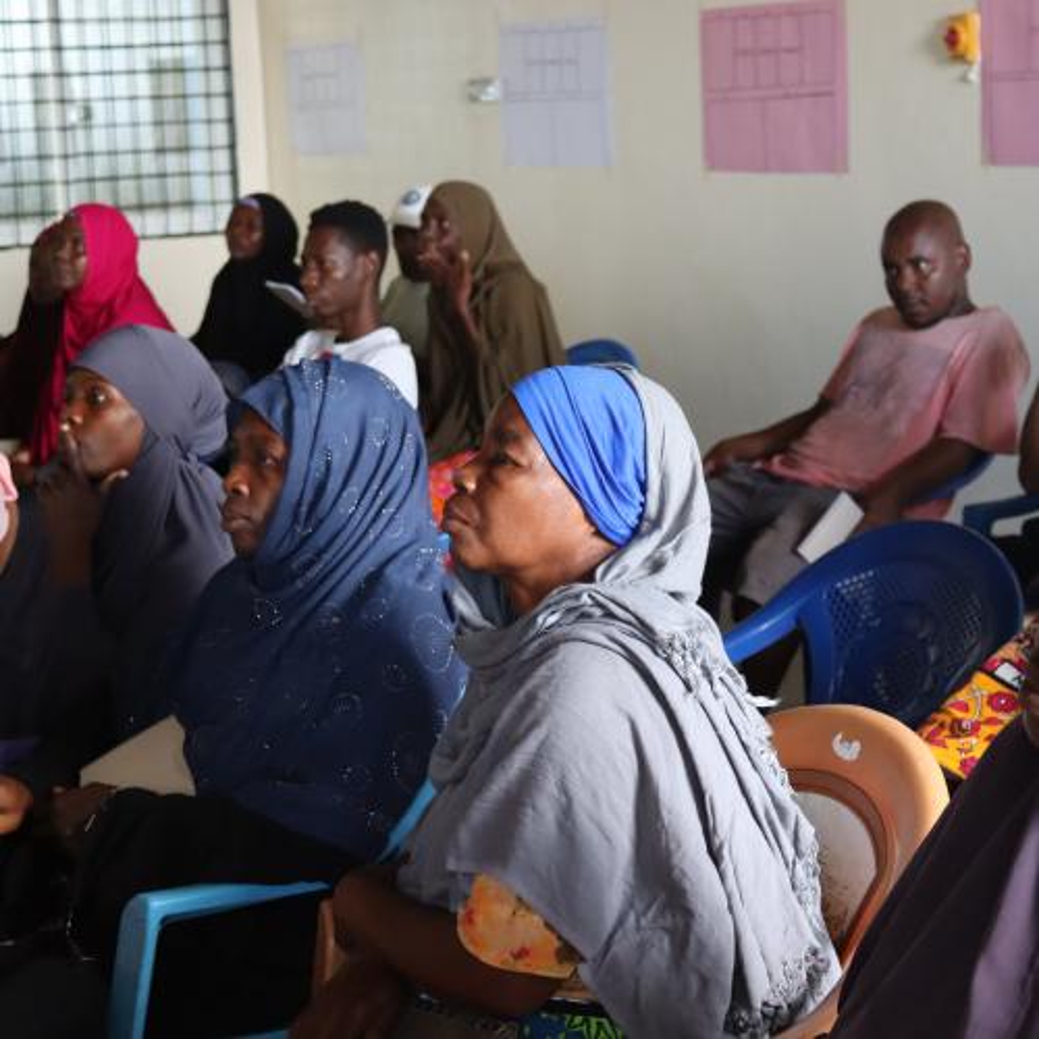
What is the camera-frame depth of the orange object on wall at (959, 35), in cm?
426.0
